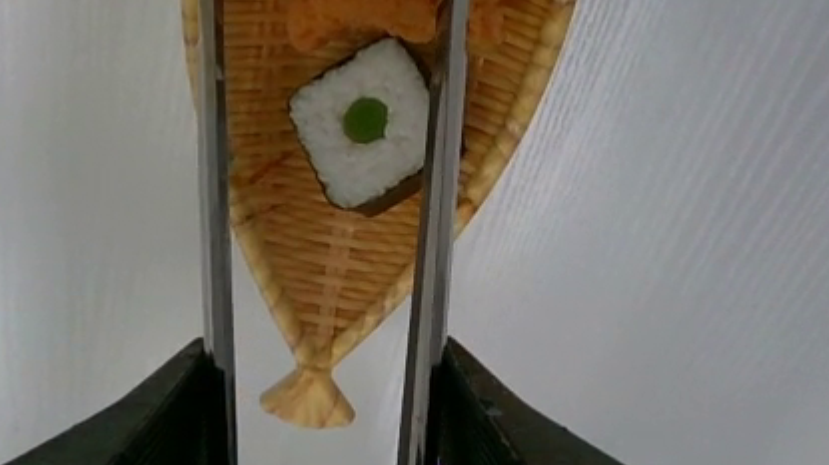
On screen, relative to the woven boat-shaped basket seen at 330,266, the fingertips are lower.
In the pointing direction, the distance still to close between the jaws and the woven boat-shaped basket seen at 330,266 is 7.6 cm.
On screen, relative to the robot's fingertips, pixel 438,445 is lower.
